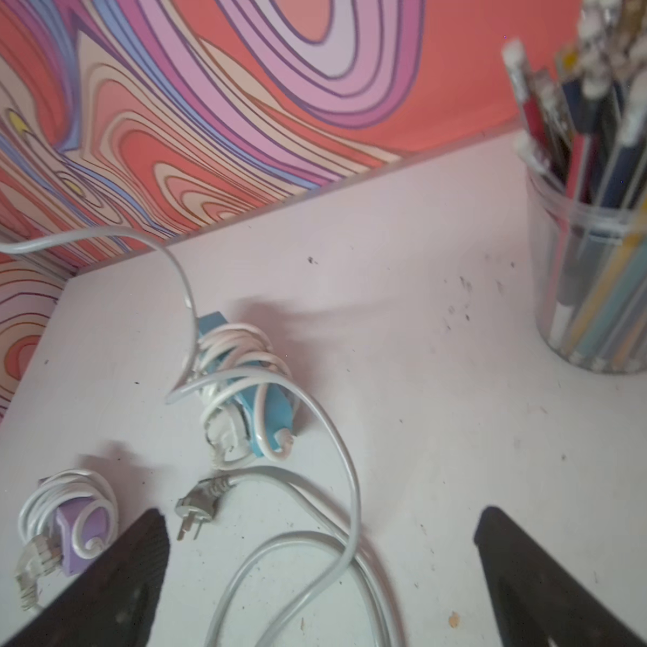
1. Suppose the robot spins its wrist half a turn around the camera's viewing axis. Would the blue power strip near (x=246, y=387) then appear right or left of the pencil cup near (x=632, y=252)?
right
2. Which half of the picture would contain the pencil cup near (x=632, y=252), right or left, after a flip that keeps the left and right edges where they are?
right
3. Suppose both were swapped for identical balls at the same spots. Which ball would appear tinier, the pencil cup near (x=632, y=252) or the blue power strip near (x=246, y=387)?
the blue power strip
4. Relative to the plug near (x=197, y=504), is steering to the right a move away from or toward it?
away from
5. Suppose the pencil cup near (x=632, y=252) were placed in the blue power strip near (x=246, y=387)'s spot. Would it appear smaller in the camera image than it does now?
yes
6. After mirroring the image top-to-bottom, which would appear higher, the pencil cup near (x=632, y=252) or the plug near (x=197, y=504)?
the plug
